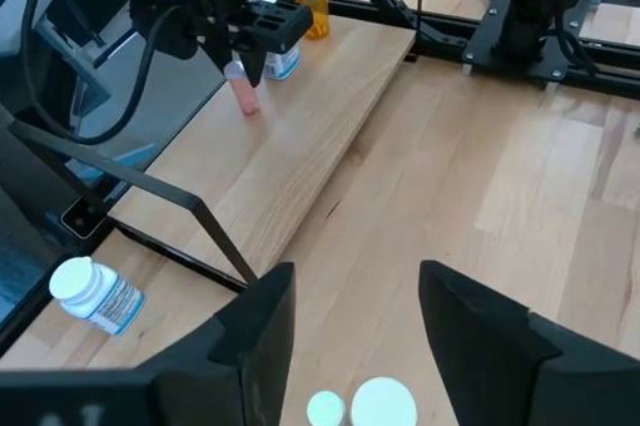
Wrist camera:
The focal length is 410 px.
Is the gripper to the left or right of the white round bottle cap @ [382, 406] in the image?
Left
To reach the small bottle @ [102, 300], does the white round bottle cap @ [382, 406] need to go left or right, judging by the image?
Left
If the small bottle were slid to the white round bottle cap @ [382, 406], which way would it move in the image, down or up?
Down
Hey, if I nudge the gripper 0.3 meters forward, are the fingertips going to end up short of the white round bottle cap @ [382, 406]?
No
